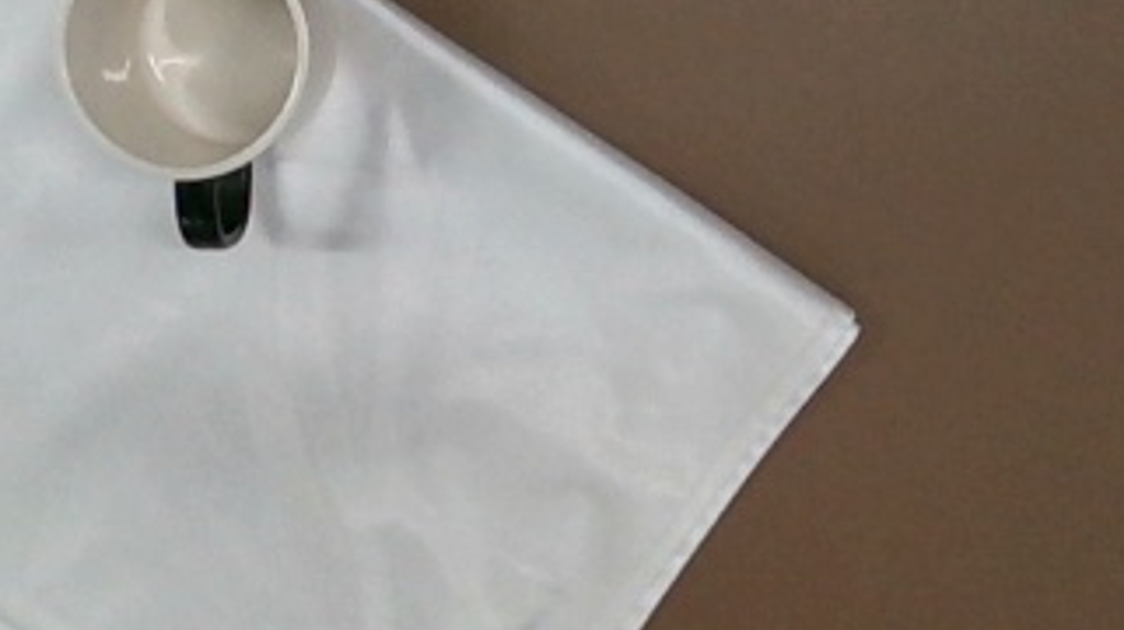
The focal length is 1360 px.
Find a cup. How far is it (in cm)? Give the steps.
Position in the image: (187, 29)
Endpoints: (65, 28), (288, 121)
Apparent size = √((288 - 65)² + (121 - 28)²) = 242 px
True size ≈ 10.0 cm
Depth = focal length · true size / apparent size = 1360 · 10.0 / 242 = 56.2 cm
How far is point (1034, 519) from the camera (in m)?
0.60
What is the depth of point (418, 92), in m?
0.58
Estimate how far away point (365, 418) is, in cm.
59.1
